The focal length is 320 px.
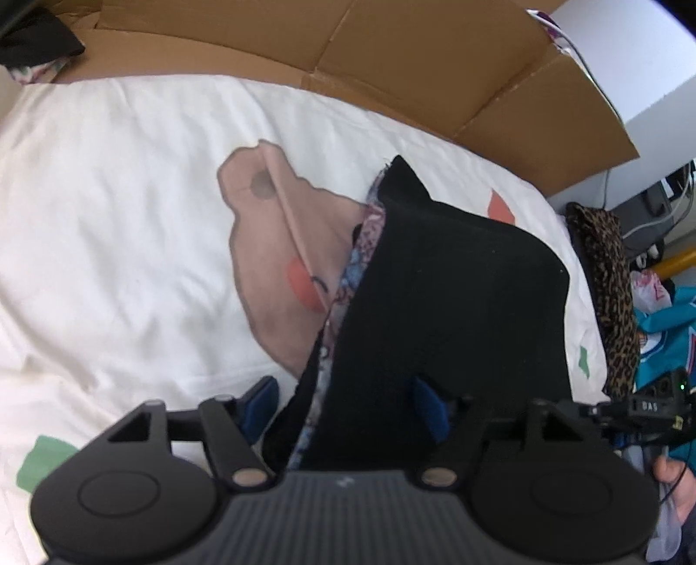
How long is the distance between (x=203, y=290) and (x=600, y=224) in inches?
23.47

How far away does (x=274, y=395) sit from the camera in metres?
0.13

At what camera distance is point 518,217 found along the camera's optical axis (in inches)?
14.27

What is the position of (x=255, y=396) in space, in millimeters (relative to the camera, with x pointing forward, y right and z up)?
(114, -34, -36)

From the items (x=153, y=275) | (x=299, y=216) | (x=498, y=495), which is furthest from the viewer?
(x=299, y=216)

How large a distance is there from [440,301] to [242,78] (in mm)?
239

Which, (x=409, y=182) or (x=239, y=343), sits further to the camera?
(x=409, y=182)

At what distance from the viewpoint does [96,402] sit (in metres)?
0.10

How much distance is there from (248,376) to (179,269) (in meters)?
0.06

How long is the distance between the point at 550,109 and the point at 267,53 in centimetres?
35.4

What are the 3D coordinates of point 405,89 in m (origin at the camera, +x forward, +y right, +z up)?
(0.306, 0.067, 0.244)

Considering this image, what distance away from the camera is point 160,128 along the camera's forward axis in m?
0.16

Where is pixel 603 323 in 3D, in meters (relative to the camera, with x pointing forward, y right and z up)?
(0.376, 0.396, -0.033)

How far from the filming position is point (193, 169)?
0.531ft

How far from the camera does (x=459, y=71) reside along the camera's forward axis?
27.9 cm

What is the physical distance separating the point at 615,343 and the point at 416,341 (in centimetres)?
42.3

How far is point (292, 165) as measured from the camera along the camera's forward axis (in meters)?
0.20

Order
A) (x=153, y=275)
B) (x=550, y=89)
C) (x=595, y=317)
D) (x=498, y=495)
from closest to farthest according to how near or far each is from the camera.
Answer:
(x=498, y=495), (x=153, y=275), (x=550, y=89), (x=595, y=317)

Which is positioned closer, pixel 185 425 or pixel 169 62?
pixel 185 425

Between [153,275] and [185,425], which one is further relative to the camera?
[153,275]

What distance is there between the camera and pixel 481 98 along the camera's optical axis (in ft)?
1.02

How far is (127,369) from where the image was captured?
0.11 metres

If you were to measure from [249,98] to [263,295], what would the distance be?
0.16 m
